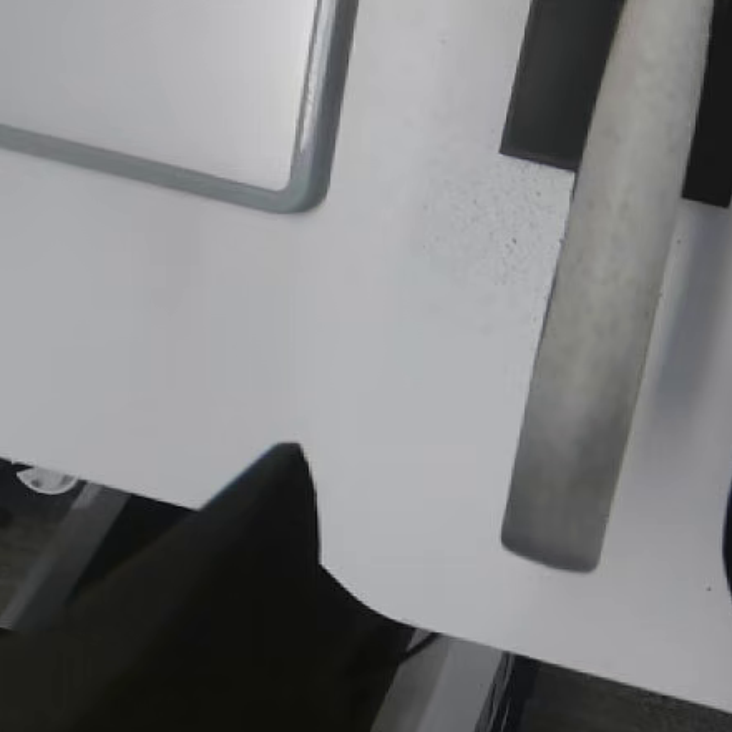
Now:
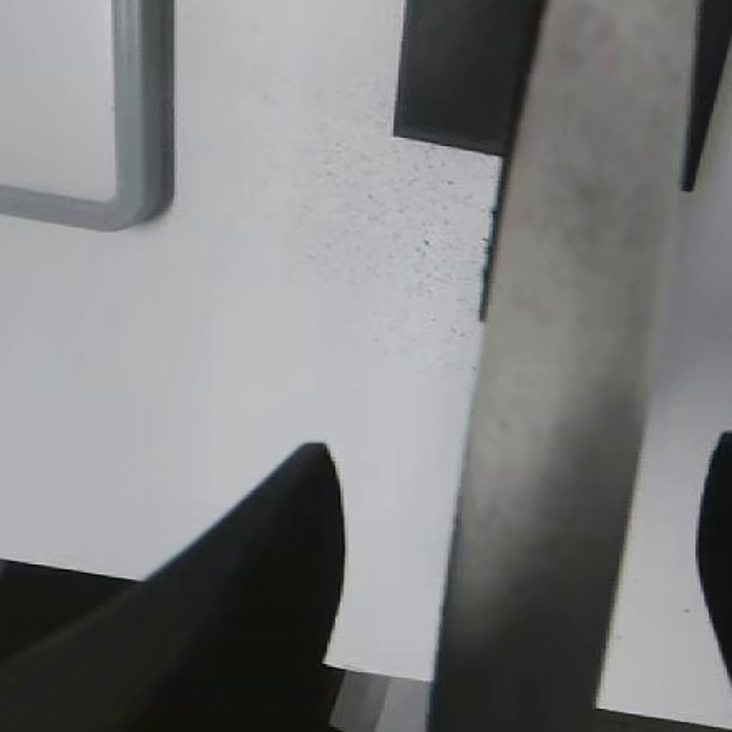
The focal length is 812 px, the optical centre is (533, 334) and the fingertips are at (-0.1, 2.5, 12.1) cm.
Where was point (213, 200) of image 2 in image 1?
[356, 196]
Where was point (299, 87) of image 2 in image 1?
[433, 113]
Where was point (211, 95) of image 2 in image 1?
[367, 116]
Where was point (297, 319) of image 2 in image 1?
[407, 298]
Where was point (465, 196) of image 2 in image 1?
[548, 205]
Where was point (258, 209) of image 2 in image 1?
[388, 206]
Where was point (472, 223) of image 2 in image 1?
[551, 226]
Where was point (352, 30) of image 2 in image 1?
[477, 74]
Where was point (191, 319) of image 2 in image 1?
[324, 292]
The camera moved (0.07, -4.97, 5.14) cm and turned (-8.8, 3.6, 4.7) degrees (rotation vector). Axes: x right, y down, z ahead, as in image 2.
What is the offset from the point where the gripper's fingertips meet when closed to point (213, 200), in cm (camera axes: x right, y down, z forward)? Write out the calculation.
Same point in image 1: (356, 196)
Lens distortion: small
With the camera's turn undone = (356, 196) rotated by (8.8, -3.6, -4.7) degrees = (277, 78)
Parallax in y = 78 - 200 = -122 px
Pixels from centre = 78 - 334 = -256 px
Depth = (focal length × move down - pixels from centre × move ahead) / parallax = (812 × (-4.97) - (-256) × 5.14) / (-122) = (-4035.64 - (-1315.84)) / (-122) = -2719.8 / (-122) = 22.3 cm
Right of the camera = (x - centre x) × depth / focal length = (213 - 533) × 22.3 / 812 = -8.8 cm
Down from the camera = (y - centre y) × depth / focal length = (200 - 334) × 22.3 / 812 = -3.7 cm
Offset = (right, down, depth) - fingertips = (-8.8, -3.7, 22.3) - (-0.1, 2.5, 12.1) = (-8.7, -6.2, 10.2) cm
Between the fingers? no
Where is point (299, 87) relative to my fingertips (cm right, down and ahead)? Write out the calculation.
Same point in image 1: (433, 113)
Lens distortion: small
With the camera's turn undone = (433, 113) rotated by (8.8, -3.6, -4.7) degrees = (349, -19)
Parallax in y = -19 - 87 = -106 px
Pixels from centre = -19 - 334 = -353 px
Depth = (focal length × move down - pixels from centre × move ahead) / parallax = (812 × (-4.97) - (-353) × 5.14) / (-106) = (-4035.64 - (-1814.42)) / (-106) = -2221.22 / (-106) = 21.0 cm
Right of the camera = (x - centre x) × depth / focal length = (299 - 533) × 21.0 / 812 = -6.1 cm
Down from the camera = (y - centre y) × depth / focal length = (87 - 334) × 21.0 / 812 = -6.4 cm
Offset = (right, down, depth) - fingertips = (-6.1, -6.4, 21.0) - (-0.1, 2.5, 12.1) = (-6.0, -8.9, 8.9) cm
Between the fingers? no
